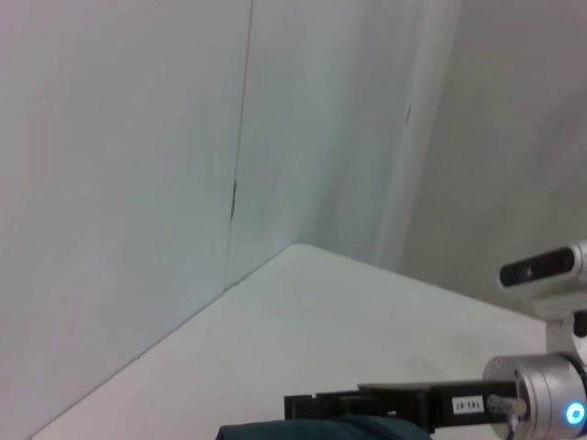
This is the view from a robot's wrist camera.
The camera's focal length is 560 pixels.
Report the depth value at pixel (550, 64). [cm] 131.6 centimeters.
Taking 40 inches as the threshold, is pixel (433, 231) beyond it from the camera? Yes.
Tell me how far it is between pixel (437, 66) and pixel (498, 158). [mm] 301 millimeters.
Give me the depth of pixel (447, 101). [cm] 141.7 centimeters.
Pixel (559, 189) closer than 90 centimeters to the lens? No.
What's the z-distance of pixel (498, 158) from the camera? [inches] 55.9 inches.
